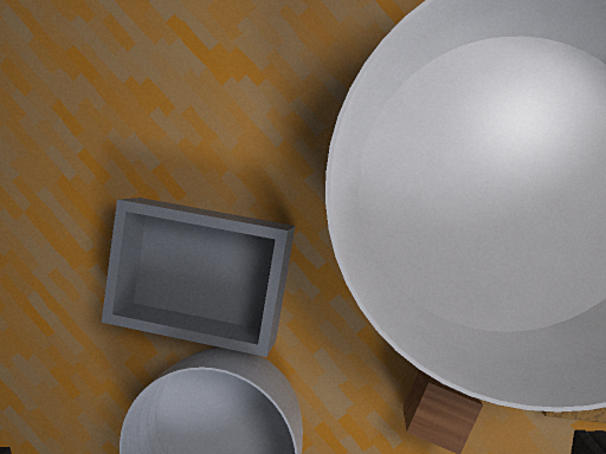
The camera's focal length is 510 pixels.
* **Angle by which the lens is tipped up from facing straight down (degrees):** 9 deg
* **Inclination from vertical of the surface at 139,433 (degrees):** 3 deg
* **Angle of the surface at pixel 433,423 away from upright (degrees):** 90 deg
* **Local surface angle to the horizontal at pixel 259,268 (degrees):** 0 deg
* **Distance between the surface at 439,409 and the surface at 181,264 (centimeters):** 23 cm
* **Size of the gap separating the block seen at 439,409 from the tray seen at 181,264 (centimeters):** 12 cm
